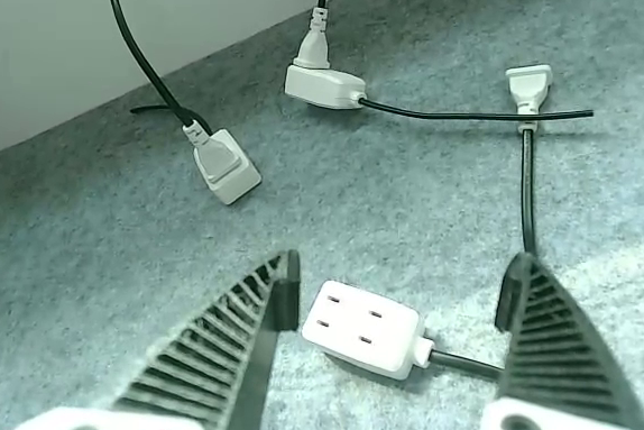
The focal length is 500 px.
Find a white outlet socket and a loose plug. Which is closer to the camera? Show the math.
White outlet socket: at (362, 329), depth ≈ 21.6 cm
Loose plug: at (530, 82), depth ≈ 27.1 cm
Compare the depths: 21.6 < 27.1
Answer: white outlet socket
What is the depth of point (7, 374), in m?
0.313
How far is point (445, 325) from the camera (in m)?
0.224
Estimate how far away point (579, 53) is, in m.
0.284
